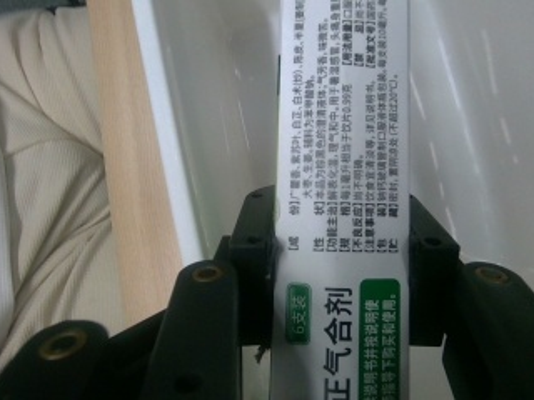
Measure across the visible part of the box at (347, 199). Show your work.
True size ≈ 2.9 cm
Opposite edges: (275, 199), (407, 200)
Apparent size = √((407 - 275)² + (200 - 199)²) = 132 px
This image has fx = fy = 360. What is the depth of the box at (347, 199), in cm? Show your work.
Depth = focal length · true size / apparent size = 360 · 2.9 / 132 = 7.9 cm
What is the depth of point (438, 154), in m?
0.251
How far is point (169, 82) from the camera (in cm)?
13.3
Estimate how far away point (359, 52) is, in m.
0.083
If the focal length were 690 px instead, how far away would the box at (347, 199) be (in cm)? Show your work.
Depth = focal length · true size / apparent size = 690 · 2.9 / 132 = 15.2 cm
